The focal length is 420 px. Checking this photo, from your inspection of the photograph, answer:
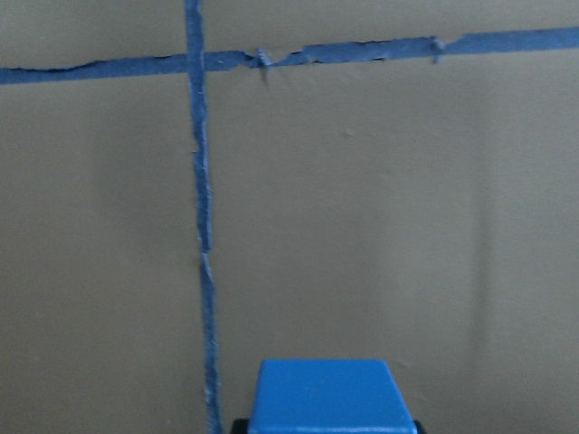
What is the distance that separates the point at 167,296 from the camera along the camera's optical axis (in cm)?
24.3

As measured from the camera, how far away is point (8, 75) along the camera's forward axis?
24.4cm

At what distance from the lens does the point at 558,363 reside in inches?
8.47

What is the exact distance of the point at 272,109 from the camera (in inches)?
8.80

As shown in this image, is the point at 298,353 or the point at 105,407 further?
the point at 105,407

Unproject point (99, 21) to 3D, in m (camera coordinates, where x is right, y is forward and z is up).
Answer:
(-0.107, 0.233, 0.108)

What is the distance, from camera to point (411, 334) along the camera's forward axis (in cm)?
22.5

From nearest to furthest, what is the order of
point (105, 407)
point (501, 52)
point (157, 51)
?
point (501, 52)
point (157, 51)
point (105, 407)

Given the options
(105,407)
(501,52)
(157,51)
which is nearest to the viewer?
(501,52)

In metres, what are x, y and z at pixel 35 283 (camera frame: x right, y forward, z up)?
(-0.156, 0.255, -0.042)

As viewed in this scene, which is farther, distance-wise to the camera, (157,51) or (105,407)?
(105,407)

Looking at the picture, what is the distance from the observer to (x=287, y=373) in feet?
0.480

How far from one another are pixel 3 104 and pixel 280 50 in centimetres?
16.8

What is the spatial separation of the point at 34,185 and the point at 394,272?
215 mm

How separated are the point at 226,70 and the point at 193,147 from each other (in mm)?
46

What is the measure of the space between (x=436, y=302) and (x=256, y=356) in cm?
10.4

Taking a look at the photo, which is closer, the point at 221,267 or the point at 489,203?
the point at 489,203

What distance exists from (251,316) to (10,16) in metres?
0.222

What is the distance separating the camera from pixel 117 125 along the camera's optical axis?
23.7cm

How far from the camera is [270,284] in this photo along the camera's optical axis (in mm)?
233

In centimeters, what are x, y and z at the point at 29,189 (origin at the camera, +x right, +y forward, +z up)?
(-15.6, 24.9, 1.6)

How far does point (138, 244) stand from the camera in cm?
24.2

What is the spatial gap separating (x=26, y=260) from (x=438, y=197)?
24.3 cm
